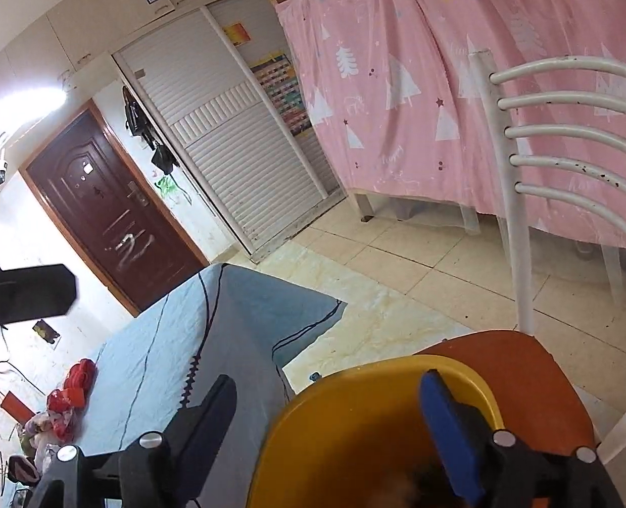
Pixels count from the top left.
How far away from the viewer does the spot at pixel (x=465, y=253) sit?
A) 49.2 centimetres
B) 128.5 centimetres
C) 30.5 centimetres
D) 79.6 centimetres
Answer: B
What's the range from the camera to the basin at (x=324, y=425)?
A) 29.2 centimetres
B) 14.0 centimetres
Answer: A
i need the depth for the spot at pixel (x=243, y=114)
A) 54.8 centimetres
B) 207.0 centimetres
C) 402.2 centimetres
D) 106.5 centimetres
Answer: B
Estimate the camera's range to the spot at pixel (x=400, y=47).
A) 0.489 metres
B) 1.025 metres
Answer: B
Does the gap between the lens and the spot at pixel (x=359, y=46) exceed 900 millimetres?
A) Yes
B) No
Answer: A
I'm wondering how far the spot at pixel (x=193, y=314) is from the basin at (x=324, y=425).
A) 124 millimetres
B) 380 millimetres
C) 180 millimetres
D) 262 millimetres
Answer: C
